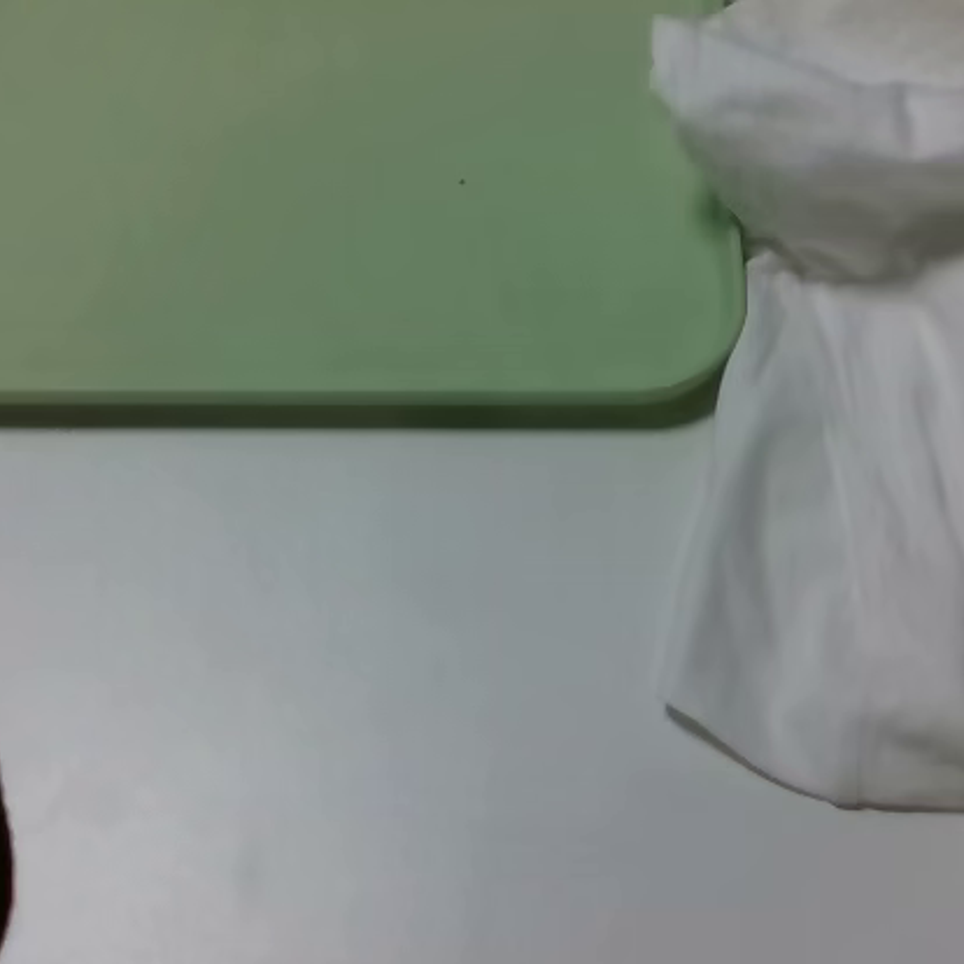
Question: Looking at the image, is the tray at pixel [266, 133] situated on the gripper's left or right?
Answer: Left.

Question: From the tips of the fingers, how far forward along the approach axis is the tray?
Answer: Around 35.3cm.

